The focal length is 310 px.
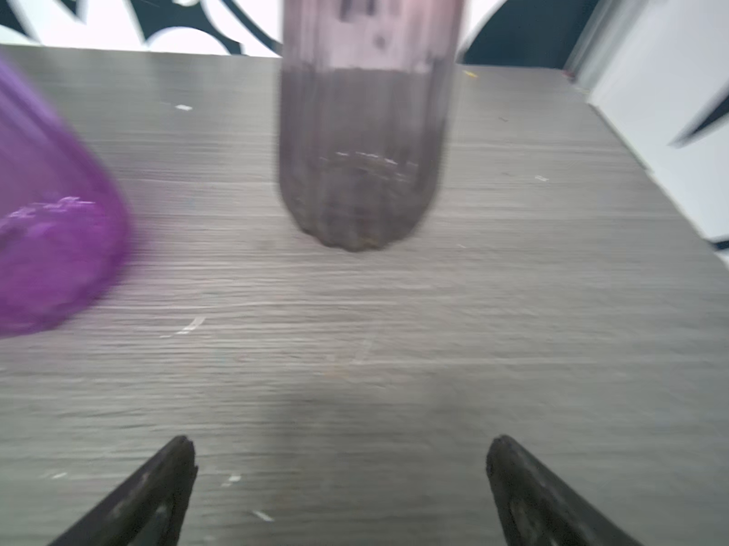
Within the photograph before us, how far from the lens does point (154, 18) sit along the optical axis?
336mm

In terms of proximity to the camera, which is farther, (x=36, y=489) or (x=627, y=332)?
(x=627, y=332)

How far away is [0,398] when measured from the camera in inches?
5.00

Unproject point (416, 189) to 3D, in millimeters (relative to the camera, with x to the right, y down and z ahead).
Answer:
(26, -41, 163)

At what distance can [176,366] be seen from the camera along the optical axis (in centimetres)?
14.3

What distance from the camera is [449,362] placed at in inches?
6.30

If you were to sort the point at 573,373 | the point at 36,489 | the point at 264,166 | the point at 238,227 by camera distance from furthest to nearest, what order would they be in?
the point at 264,166, the point at 238,227, the point at 573,373, the point at 36,489

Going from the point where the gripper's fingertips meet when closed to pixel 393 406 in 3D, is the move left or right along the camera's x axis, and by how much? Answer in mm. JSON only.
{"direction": "right", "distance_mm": 21}

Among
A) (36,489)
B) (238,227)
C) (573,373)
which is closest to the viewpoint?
(36,489)

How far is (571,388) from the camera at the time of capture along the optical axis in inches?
6.28

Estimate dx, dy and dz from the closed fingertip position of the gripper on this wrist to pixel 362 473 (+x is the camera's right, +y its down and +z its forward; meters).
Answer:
(0.006, 0.028, 0.034)

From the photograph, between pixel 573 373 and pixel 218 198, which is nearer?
pixel 573 373

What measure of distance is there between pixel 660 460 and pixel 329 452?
148 mm

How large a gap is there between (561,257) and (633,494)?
4.88 inches

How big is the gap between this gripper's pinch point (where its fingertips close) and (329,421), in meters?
0.046

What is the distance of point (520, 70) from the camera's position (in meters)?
0.378

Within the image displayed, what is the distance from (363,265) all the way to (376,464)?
0.100m

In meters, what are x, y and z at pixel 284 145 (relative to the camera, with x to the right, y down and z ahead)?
(-0.045, -0.066, 0.168)

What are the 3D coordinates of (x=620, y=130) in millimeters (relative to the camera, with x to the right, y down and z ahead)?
(296, -156, 378)

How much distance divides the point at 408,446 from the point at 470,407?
0.035 m

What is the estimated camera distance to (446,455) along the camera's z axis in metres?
0.135

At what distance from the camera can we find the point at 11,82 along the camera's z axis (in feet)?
0.357

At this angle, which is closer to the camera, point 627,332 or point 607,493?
point 607,493

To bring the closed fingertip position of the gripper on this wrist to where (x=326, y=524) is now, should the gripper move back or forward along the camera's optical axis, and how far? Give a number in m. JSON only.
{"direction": "forward", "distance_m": 0.023}

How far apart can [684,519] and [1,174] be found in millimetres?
298

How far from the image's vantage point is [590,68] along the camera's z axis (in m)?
0.396

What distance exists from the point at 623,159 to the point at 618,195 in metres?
0.057
